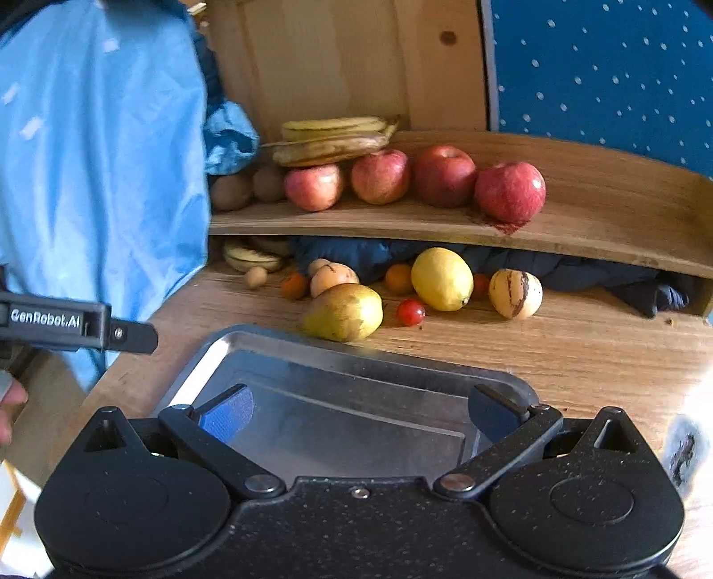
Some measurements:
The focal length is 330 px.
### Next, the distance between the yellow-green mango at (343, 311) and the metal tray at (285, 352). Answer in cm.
6.6

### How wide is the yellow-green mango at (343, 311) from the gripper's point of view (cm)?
7.0

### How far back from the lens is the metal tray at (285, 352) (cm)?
29.0

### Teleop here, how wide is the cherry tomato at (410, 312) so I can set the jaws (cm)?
2.7

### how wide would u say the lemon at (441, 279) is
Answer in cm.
6.2

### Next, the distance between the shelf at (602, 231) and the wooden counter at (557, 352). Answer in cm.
13.7

